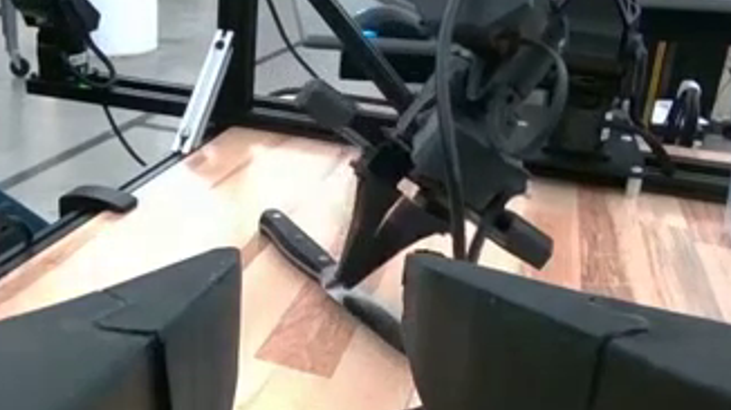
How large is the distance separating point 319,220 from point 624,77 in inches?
12.77

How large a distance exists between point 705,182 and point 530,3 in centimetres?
43.8

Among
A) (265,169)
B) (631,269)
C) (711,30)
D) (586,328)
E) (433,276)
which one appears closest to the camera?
(586,328)

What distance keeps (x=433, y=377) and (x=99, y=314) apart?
0.05 metres

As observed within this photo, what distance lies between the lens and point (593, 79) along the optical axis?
72.2cm

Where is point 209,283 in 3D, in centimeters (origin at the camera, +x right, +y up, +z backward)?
(-1.8, -0.9, -8.4)

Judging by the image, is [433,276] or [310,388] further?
[310,388]

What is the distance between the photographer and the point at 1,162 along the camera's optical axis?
2.49m

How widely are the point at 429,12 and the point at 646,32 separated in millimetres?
802

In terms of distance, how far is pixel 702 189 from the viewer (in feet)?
2.44

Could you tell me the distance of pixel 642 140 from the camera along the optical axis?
80.7 centimetres

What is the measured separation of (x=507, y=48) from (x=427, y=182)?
0.09 meters

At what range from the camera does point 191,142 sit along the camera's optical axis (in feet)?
2.39

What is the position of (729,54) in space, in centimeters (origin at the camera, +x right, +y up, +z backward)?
(50.8, 21.5, -110.4)

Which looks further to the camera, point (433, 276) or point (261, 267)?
point (261, 267)

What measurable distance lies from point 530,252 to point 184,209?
278 millimetres

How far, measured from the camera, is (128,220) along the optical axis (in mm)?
560

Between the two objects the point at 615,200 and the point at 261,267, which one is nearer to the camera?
the point at 261,267

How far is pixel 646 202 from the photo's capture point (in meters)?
0.72

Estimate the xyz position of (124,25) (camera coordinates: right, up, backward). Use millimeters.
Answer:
(-1219, 906, -3527)

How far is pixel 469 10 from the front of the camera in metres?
0.38

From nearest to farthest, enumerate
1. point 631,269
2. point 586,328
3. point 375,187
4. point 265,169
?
point 586,328 < point 375,187 < point 631,269 < point 265,169

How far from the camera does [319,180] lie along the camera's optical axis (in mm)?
682
